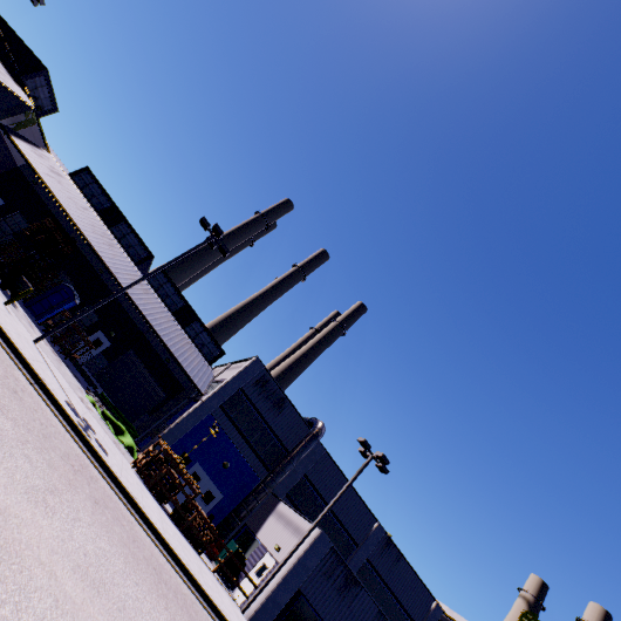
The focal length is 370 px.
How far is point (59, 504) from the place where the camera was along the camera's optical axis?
738 cm

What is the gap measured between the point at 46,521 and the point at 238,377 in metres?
21.2

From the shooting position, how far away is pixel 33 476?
23.4ft

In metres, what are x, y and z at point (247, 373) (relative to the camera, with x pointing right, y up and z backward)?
(-4.71, -4.58, -27.81)

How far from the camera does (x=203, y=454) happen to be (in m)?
25.7

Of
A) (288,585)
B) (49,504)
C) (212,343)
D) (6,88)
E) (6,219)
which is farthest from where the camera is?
(212,343)

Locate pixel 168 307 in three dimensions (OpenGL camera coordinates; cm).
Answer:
(-1402, 33, -3620)

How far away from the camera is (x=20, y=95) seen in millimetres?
24429

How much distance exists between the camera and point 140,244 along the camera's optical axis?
3618 centimetres

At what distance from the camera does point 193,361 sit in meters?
30.7

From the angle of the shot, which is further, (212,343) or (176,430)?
(212,343)

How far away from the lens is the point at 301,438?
2894 centimetres

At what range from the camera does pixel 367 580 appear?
29.3 metres

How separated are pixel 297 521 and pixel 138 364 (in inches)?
724

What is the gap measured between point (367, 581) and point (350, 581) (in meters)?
11.1

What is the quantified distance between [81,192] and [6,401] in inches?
1291

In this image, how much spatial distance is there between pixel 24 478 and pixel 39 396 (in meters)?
6.23

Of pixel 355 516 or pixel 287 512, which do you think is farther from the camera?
pixel 355 516

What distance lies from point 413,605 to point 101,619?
106 feet

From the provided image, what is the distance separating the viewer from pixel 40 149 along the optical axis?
29.3 m

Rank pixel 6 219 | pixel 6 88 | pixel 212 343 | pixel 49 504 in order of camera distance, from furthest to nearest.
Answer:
pixel 212 343
pixel 6 219
pixel 6 88
pixel 49 504

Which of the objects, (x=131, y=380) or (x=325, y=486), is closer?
(x=325, y=486)

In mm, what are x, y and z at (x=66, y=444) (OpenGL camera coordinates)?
(-7127, -3880, -10861)
